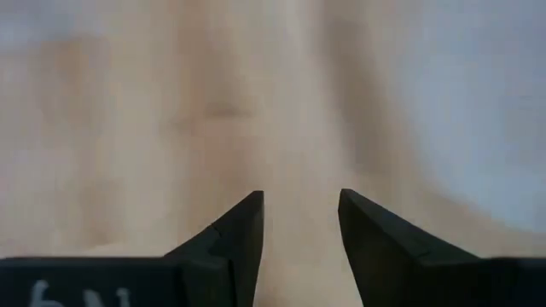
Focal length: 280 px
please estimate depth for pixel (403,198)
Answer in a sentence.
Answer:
The distance from the camera to pixel (403,198) comes out to 23.2 cm.
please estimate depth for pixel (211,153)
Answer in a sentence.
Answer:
The distance from the camera to pixel (211,153) comes out to 29.7 cm.
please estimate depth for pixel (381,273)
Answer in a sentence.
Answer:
The distance from the camera to pixel (381,273) comes out to 7.2 cm.
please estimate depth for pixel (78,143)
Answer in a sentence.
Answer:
The distance from the camera to pixel (78,143) comes out to 31.2 cm.
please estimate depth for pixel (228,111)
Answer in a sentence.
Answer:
The distance from the camera to pixel (228,111) comes out to 29.7 cm.
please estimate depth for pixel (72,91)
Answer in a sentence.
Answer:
The distance from the camera to pixel (72,91) comes out to 31.7 cm.
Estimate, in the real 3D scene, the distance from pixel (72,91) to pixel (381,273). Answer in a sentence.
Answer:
Taking depth into account, pixel (72,91) and pixel (381,273) are 37.2 cm apart.
